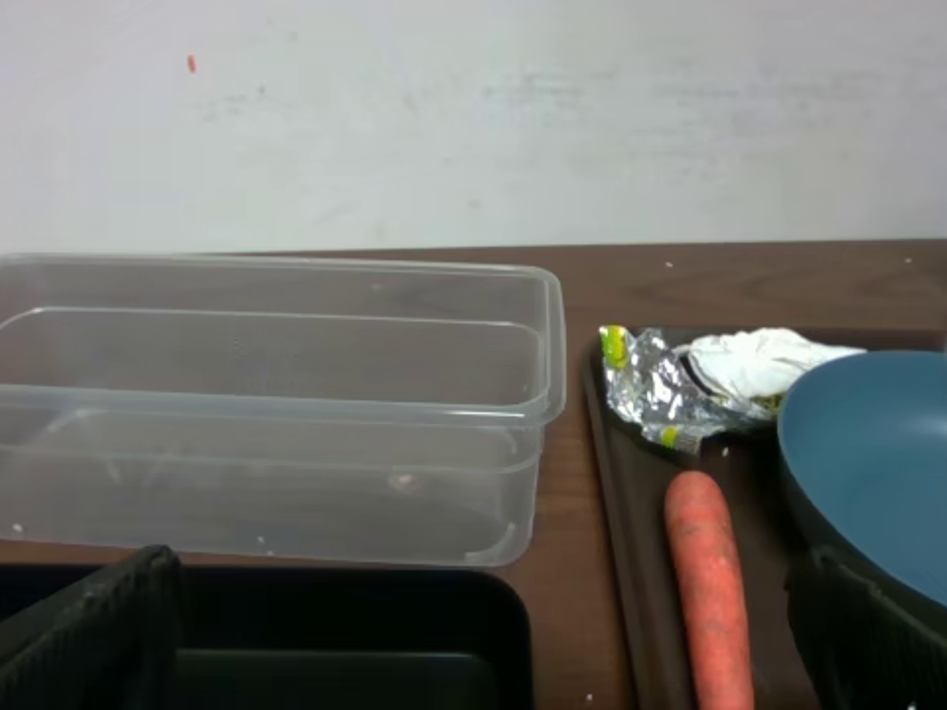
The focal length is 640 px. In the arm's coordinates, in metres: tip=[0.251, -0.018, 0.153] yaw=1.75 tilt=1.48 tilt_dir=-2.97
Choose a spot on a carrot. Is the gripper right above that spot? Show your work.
Carrot: at (695, 511)
Where the gripper would land: below the picture
Error right in the picture ~ 0.096 m
Error up in the picture ~ 0.147 m
Picture right, in the arm's axes = (cos(yaw), sin(yaw)) = (cos(1.75), sin(1.75)) = (-0.178, 0.984)
Picture up, in the arm's axes = (-sin(yaw), cos(yaw)) = (-0.984, -0.178)
Move = error right * picture right + error up * picture up = 0.096 * (-0.178, 0.984) + 0.147 * (-0.984, -0.178) = (-0.162, 0.068) m
Goal = tip + move = (0.251, -0.018) + (-0.162, 0.068) = (0.089, 0.050) m
Distance to move = sqrt((-0.162)**2 + 0.068**2) = 0.176 m
Lined up (within 0.02 m)? 0.176 >= 0.02, so no
